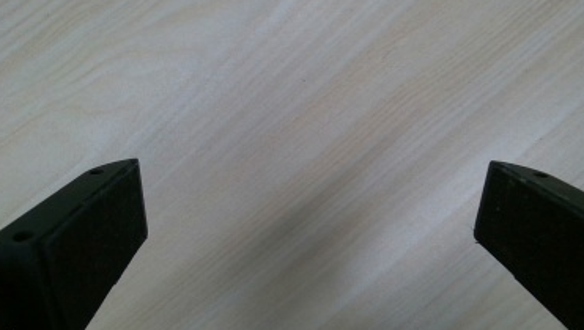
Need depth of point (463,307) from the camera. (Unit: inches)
approximately 5.7 inches
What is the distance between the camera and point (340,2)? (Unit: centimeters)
approximately 15.8 centimeters
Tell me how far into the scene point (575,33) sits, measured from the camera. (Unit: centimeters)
approximately 15.9 centimeters
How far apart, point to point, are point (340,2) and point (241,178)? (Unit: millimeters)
approximately 93 millimeters
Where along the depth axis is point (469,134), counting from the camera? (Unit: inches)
approximately 6.0 inches
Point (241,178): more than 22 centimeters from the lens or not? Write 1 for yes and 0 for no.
0
